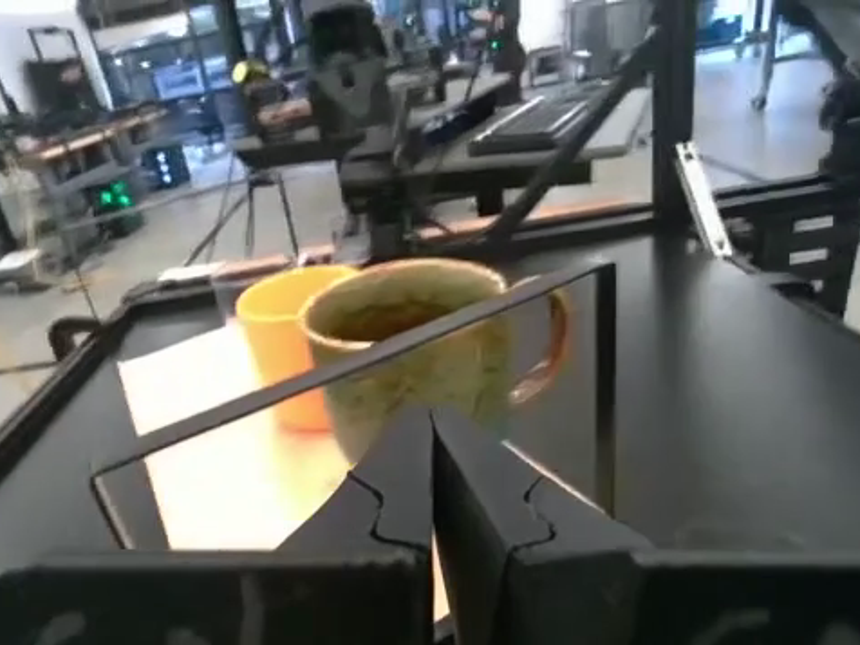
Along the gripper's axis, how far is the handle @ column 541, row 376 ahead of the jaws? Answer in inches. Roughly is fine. 8 inches.
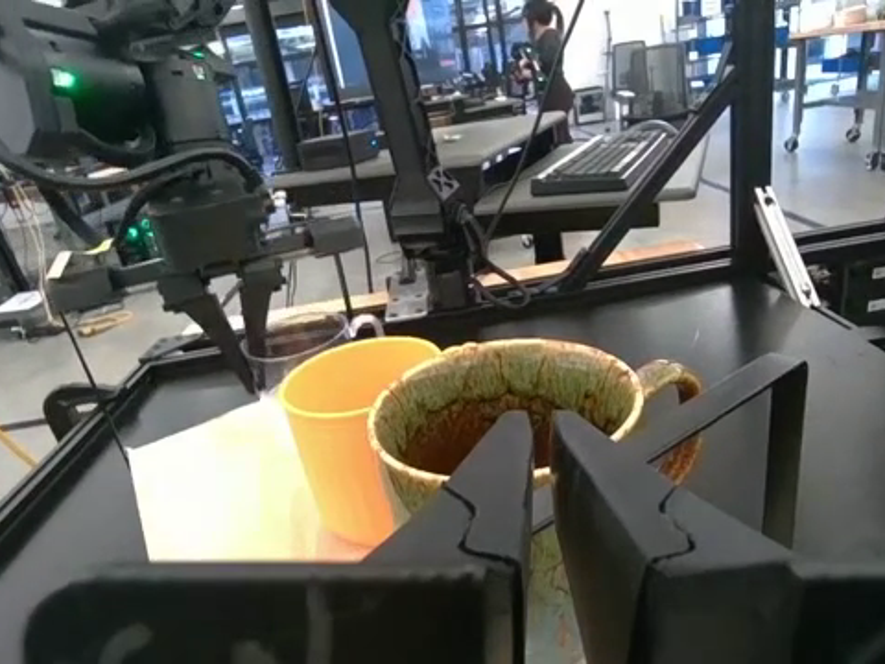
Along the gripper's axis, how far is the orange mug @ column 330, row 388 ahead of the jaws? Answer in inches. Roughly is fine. 8 inches.
